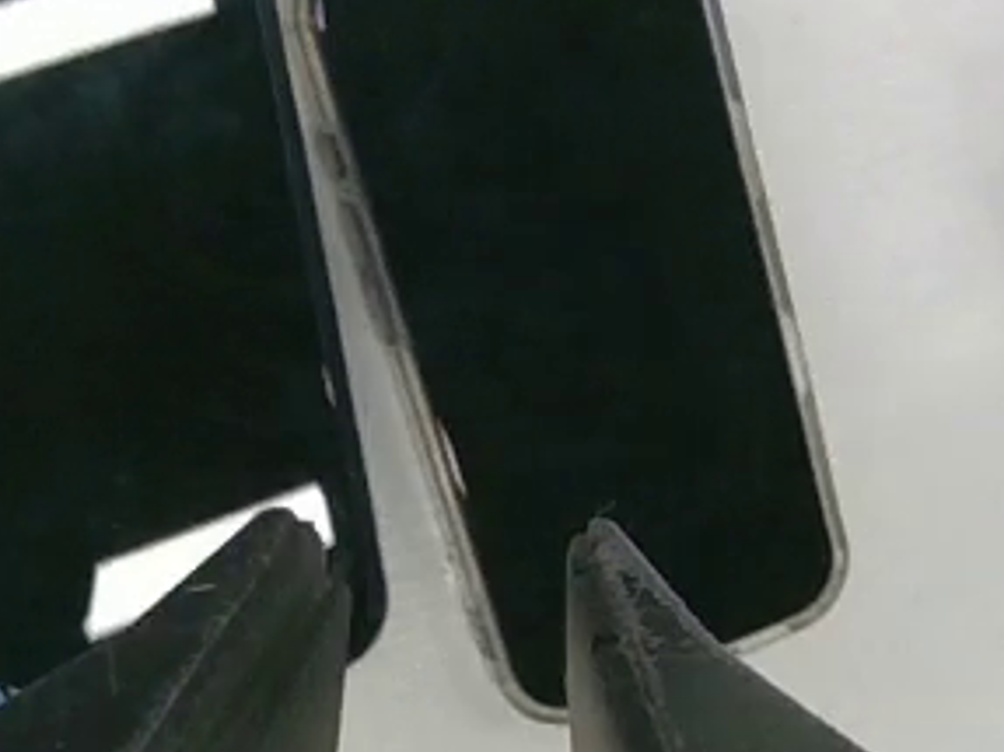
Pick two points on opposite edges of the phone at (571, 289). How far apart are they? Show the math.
Actual size ≈ 7.4 cm
Edge pixels: (390, 337), (769, 238)
Size in pixels = √((769 − 390)² + (337 − 238)²) = 392 px
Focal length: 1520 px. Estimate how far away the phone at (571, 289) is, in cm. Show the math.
Depth = focal length × actual size ÷ size in pixels = 1520 × 7.4 ÷ 392 = 28.7 cm
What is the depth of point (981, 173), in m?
0.31
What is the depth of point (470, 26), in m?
0.26
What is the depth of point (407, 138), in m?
0.26
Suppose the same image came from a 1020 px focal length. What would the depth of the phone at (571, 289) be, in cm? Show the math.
Depth = focal length × actual size ÷ size in pixels = 1020 × 7.4 ÷ 392 = 19.3 cm
